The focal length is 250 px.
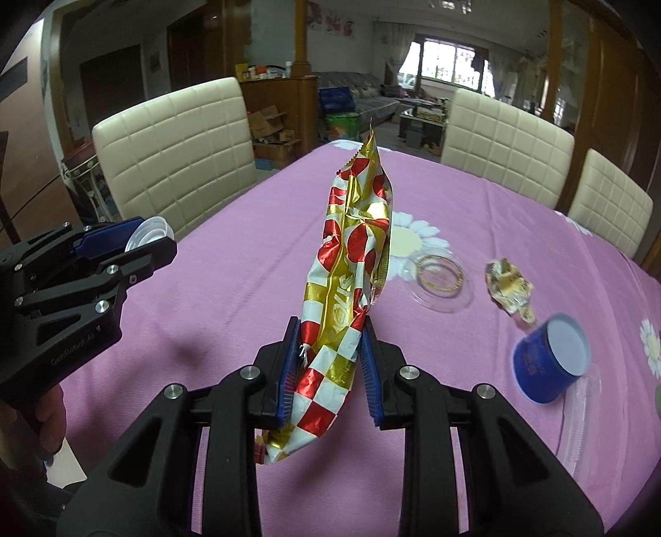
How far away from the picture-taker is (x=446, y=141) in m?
0.614

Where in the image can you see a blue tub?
(549, 363)

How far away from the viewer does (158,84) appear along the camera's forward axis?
2.302 m

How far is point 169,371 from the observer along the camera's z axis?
7.09 inches

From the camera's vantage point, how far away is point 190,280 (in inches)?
10.21

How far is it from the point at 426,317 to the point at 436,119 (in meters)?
3.281

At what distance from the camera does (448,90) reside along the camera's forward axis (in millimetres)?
3993

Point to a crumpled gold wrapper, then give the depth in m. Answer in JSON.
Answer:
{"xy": [509, 285], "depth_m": 0.233}

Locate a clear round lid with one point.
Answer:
(443, 281)

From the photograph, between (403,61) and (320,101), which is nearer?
(320,101)

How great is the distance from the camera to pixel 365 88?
3.797 m

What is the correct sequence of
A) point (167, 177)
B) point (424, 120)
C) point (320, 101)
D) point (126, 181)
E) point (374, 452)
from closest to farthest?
point (374, 452)
point (126, 181)
point (167, 177)
point (320, 101)
point (424, 120)

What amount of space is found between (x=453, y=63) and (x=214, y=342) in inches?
236.70

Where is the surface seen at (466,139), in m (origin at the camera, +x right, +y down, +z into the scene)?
(0.383, -0.355, 0.579)

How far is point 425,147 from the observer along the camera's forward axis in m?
2.790

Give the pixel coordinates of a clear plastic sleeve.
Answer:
(578, 414)

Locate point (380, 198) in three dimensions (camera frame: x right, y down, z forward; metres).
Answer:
(0.030, -0.040, 0.147)

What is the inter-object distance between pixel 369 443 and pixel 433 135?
3.313m

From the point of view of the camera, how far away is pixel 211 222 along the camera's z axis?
13.40 inches

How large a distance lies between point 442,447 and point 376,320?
0.603 feet

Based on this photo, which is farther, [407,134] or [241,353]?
[407,134]
